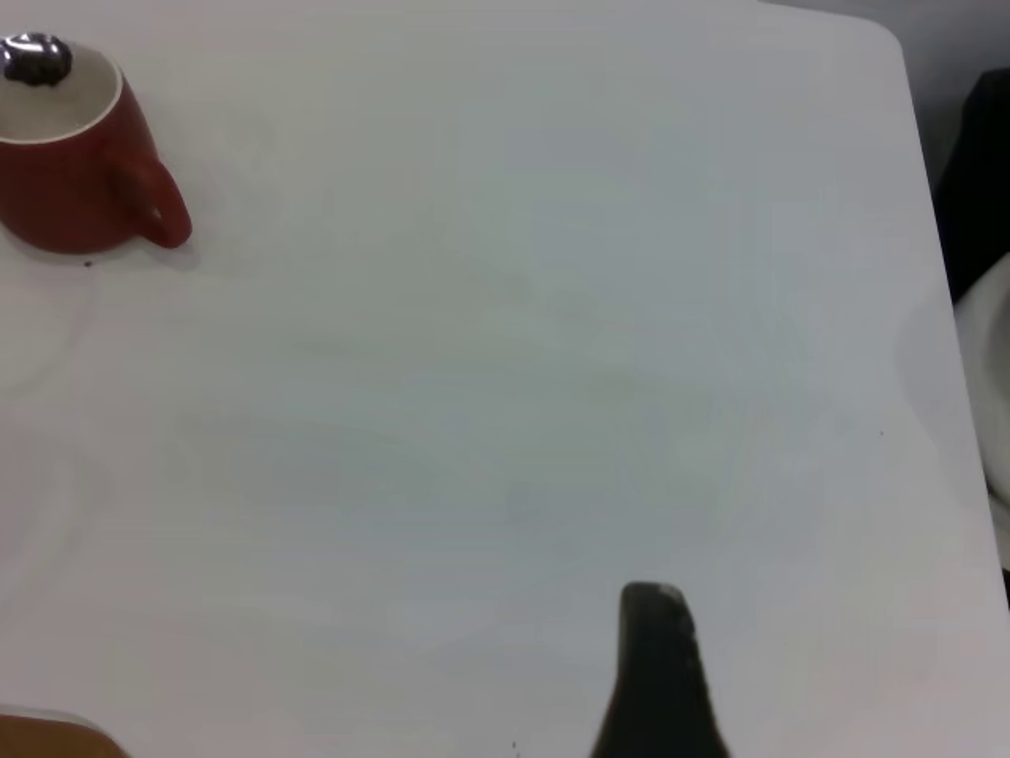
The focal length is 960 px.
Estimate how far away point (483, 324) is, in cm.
56.2
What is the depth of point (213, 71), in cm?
65.1
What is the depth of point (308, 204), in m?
0.598
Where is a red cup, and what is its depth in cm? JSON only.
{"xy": [63, 174], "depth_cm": 50.2}
